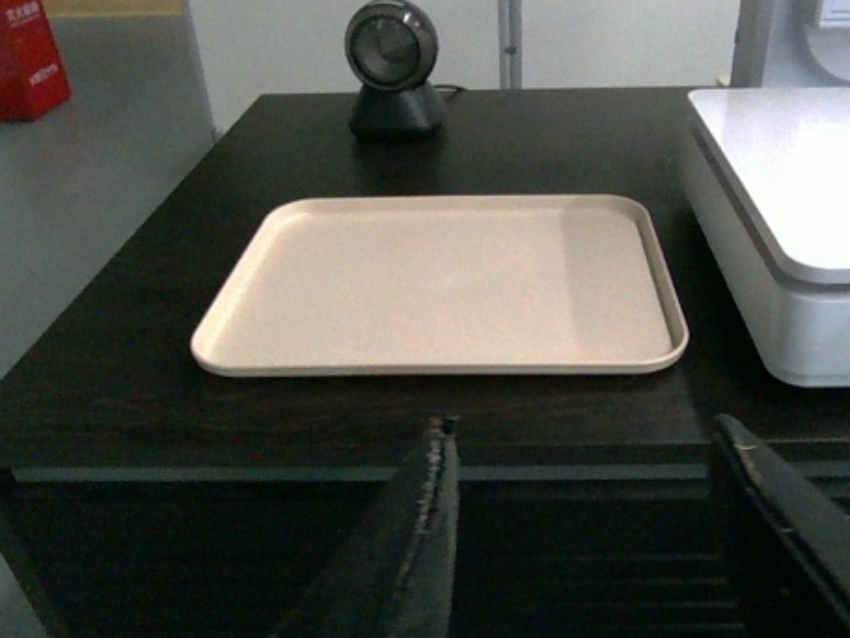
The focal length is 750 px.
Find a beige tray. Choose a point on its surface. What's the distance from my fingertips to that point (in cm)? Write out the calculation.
Where the fingertips would meet: pixel (577, 435), depth ≈ 10.0 cm
Beige tray: pixel (368, 286), depth ≈ 52.3 cm
Forward = object depth − fingertip depth = 52.3 − 10.0 = 42.3 cm
Right of the fingertips ≈ -10.9 cm
Down from the fingertips ≈ -0.8 cm
Straight-line distance = √(forward² + right² + down²) = √(42.3² + (-10.9)² + (-0.8)²) = 43.7 cm
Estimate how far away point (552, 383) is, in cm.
43.3
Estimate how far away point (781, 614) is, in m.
0.080
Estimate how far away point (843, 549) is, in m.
0.070
